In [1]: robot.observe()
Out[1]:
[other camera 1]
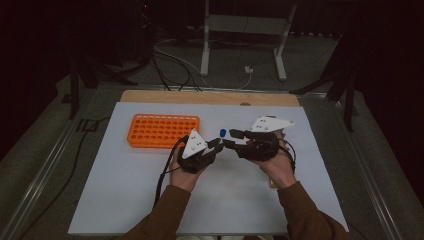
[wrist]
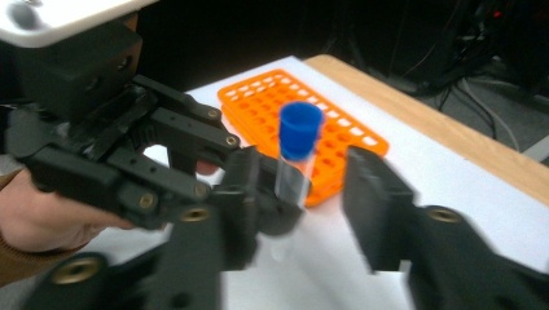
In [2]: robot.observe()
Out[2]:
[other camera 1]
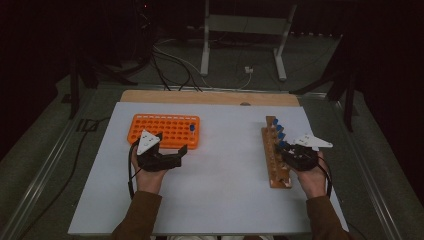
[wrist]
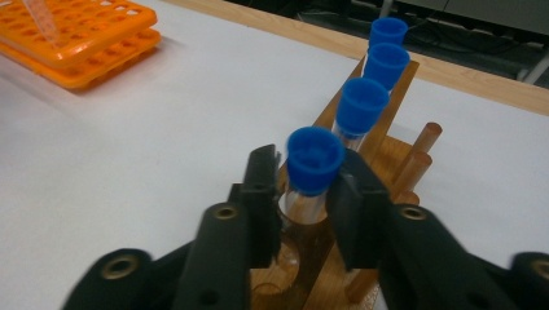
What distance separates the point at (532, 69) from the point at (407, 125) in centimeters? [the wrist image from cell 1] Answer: 139.4
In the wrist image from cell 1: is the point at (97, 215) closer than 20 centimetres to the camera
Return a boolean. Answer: true
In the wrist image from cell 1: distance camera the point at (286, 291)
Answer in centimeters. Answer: 26.3
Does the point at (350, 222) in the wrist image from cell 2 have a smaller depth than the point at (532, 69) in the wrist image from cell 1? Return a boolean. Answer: true
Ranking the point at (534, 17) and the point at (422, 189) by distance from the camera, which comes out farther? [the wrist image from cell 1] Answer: point at (534, 17)
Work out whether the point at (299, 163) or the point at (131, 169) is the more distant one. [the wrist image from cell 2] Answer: point at (131, 169)
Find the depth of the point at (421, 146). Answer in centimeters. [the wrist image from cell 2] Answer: 16.9
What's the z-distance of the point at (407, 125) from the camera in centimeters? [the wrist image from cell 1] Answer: 42.8
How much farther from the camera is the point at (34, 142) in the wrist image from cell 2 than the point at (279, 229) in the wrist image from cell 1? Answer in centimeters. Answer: 11.8
